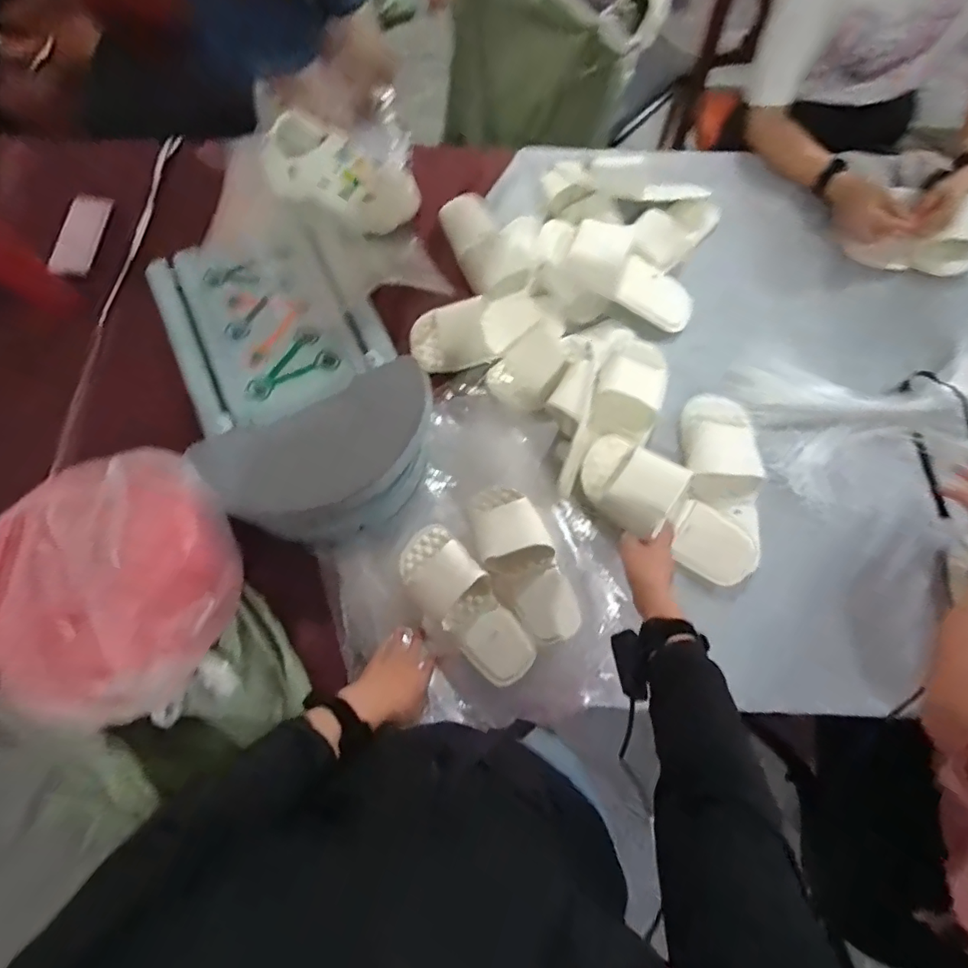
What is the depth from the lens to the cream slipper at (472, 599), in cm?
69.4
